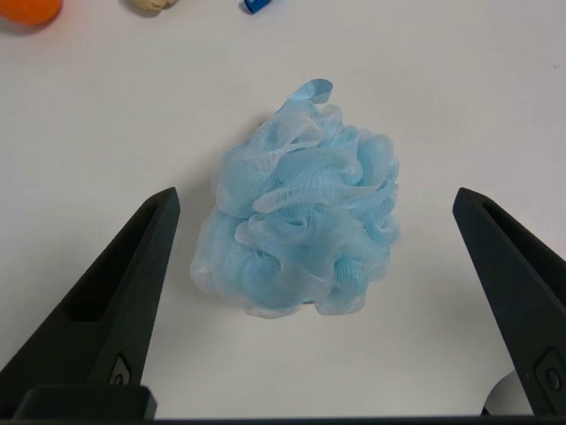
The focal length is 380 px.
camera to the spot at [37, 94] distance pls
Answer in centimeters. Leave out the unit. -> 40.4
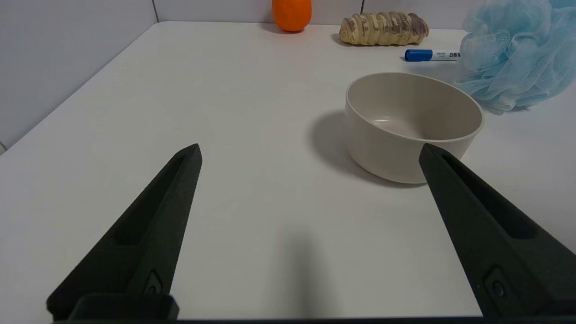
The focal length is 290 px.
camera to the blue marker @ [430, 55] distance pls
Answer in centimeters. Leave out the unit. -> 45.3
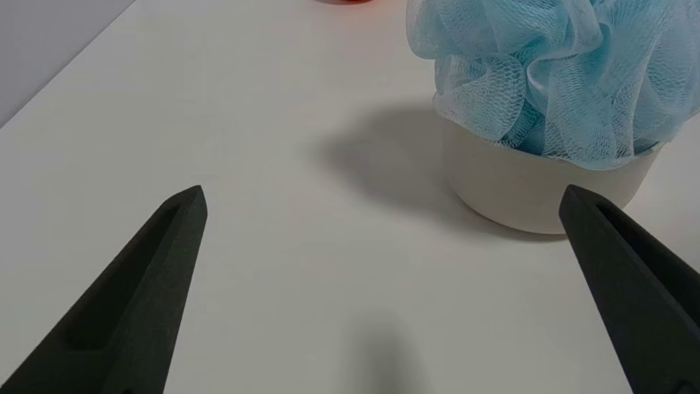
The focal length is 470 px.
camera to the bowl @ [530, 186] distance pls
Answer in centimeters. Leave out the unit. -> 22.4
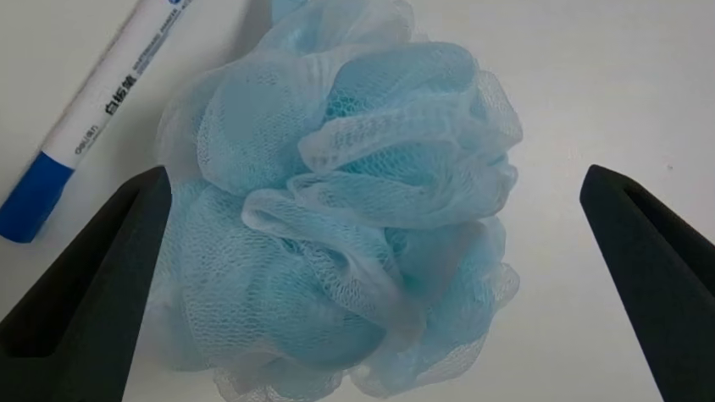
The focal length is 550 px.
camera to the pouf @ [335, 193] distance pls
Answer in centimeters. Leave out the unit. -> 14.4
